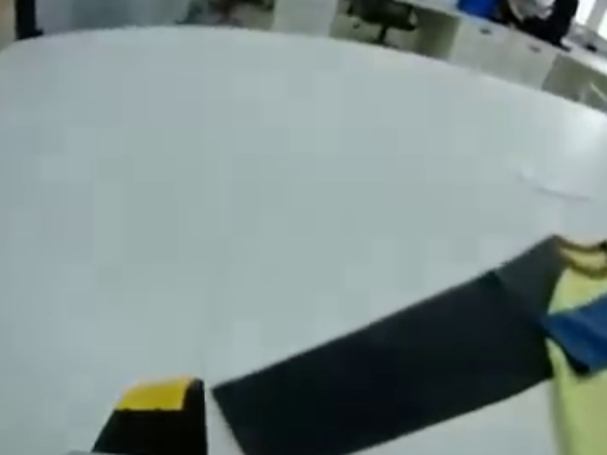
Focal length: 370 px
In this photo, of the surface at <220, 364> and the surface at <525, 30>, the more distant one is the surface at <525, 30>.
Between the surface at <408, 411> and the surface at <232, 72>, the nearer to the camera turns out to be the surface at <408, 411>.
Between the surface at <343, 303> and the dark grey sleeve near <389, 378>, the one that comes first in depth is the dark grey sleeve near <389, 378>.
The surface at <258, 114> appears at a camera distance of 58.9 cm.
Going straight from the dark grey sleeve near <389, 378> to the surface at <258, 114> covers 46.0 cm.
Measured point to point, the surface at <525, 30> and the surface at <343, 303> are 275.0 cm apart.
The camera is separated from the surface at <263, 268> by 36.9 cm.
